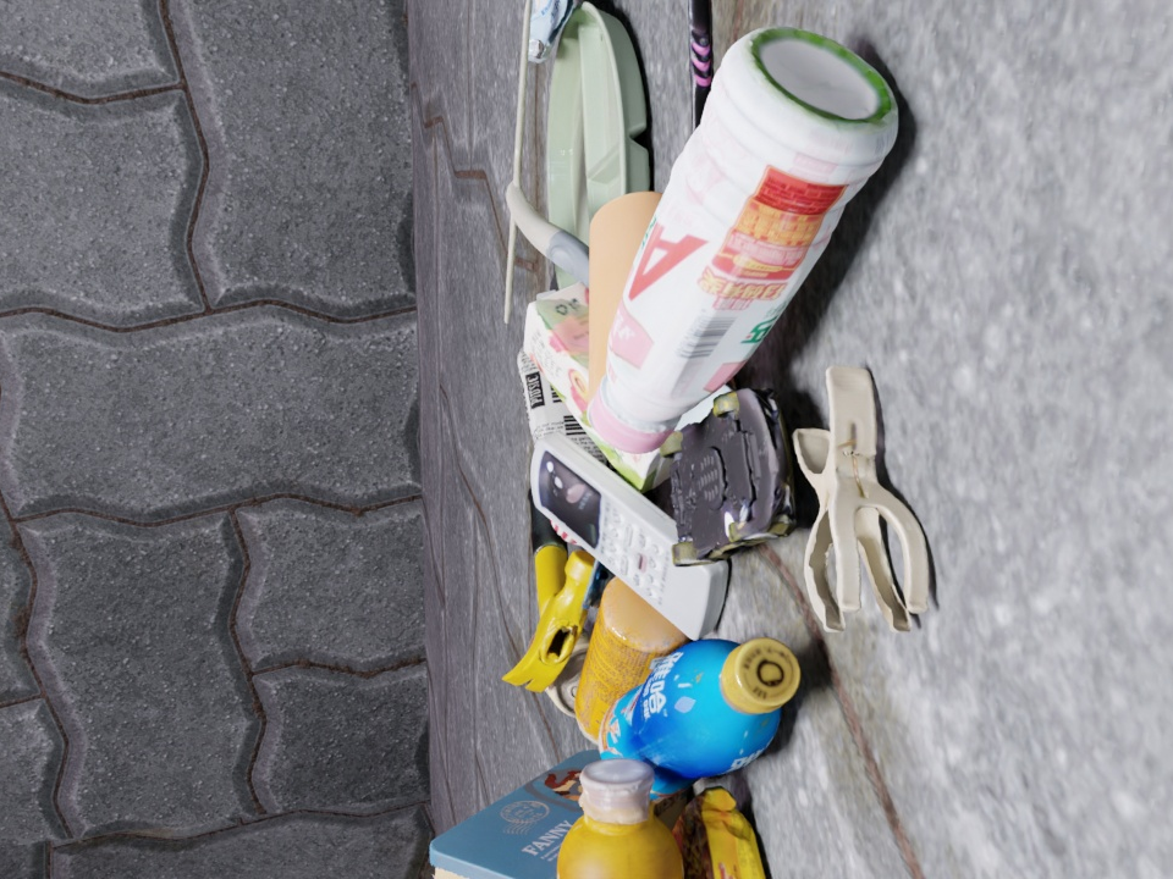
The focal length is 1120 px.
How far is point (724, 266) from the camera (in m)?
0.426
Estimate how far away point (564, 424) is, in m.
0.729
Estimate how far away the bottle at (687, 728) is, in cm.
57.2
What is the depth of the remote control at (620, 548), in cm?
65.3
